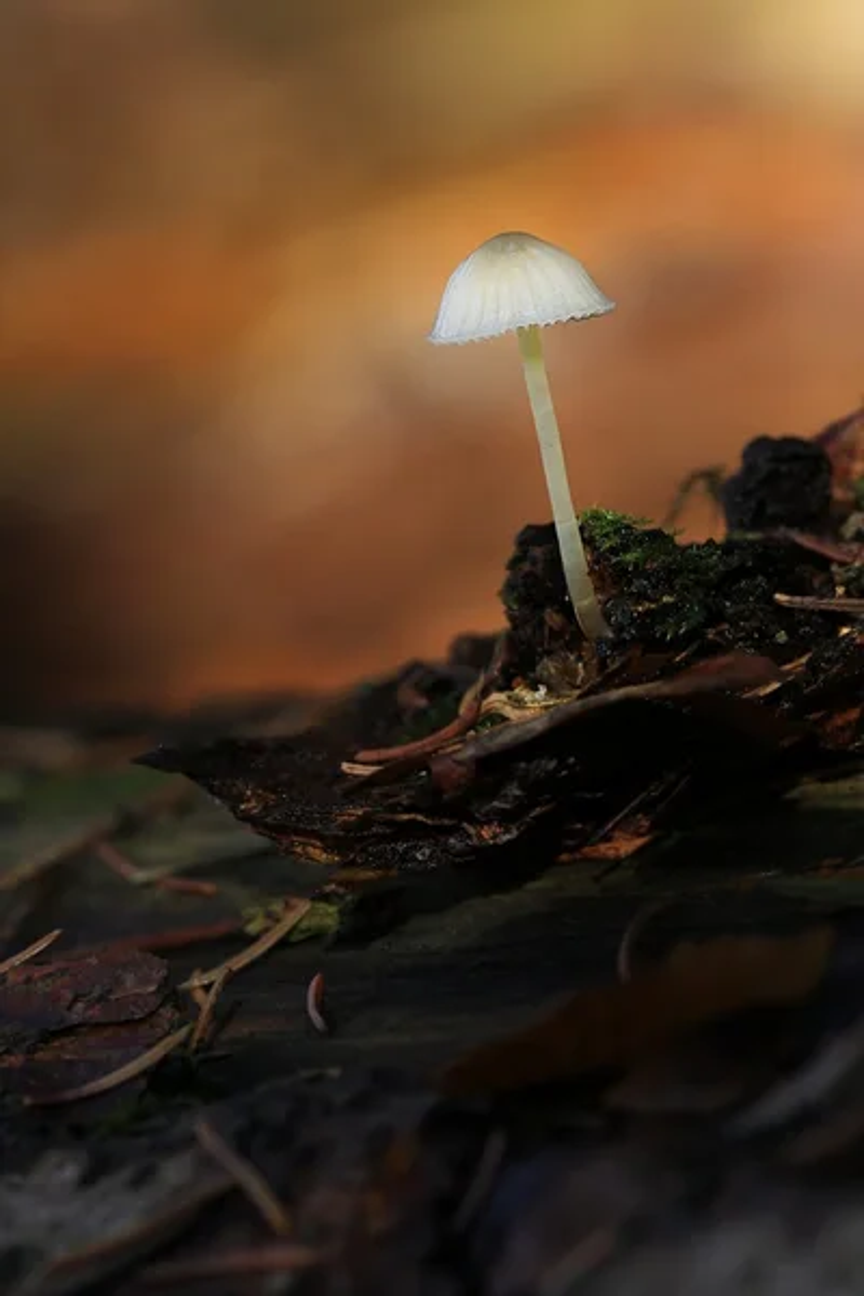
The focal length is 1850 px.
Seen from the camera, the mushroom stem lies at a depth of 5 inches.
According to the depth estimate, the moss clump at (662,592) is 5 inches from the camera.
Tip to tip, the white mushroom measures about 1 inch.
